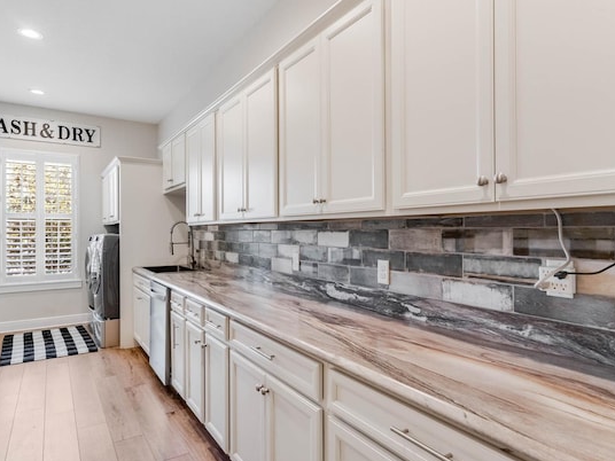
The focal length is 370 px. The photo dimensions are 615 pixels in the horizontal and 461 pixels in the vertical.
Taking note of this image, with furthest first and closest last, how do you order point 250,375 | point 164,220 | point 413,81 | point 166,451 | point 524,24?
1. point 164,220
2. point 166,451
3. point 250,375
4. point 413,81
5. point 524,24

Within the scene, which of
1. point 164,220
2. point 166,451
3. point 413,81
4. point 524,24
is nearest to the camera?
point 524,24

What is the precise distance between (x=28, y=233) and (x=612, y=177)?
5849mm

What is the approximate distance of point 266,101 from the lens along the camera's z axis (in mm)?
2241

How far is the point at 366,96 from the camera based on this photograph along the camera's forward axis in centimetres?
154

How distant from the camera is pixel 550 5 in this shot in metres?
1.00

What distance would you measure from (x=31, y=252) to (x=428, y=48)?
5432 millimetres

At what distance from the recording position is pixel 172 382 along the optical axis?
286cm

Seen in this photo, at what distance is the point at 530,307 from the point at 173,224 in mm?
3956

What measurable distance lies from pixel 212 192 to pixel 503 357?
243cm

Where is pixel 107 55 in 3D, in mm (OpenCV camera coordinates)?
(-1852, -1615, 3378)

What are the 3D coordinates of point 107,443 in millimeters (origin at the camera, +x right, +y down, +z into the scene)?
(-1261, 1338, 2270)

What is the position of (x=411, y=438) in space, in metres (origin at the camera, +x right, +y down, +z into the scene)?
(0.27, 0.54, 0.96)

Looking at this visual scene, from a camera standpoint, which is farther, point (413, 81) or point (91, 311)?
point (91, 311)

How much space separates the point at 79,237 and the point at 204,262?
2254mm

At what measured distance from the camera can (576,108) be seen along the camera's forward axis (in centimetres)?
95

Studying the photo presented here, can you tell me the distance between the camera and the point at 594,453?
69 centimetres

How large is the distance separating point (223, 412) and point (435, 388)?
1.43 meters

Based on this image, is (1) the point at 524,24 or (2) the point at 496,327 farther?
(2) the point at 496,327

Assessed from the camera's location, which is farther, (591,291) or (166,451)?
(166,451)

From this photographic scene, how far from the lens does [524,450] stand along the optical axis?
72 centimetres

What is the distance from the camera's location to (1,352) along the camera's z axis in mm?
3876

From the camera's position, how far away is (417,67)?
1.33 m
